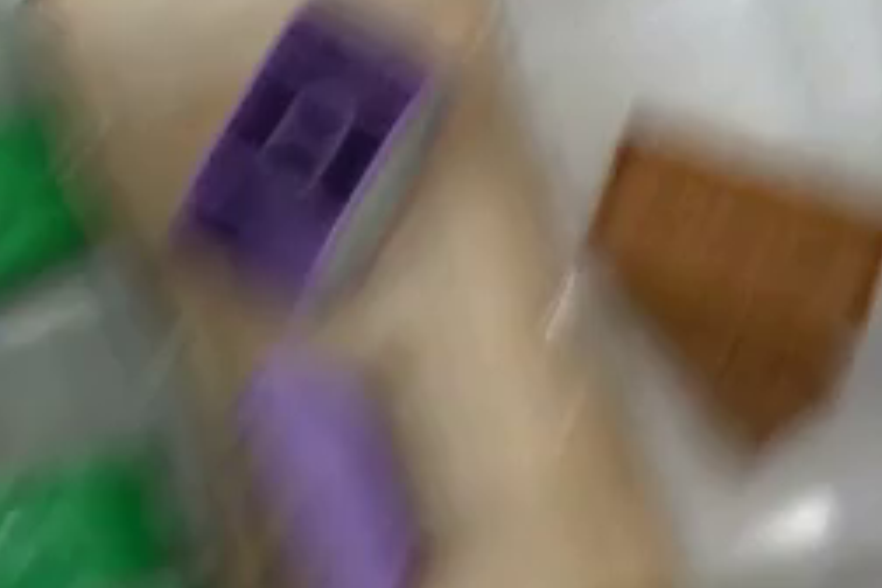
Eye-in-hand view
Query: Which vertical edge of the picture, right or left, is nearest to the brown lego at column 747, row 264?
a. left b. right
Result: b
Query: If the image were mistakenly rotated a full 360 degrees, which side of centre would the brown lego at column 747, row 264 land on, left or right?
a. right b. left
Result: a
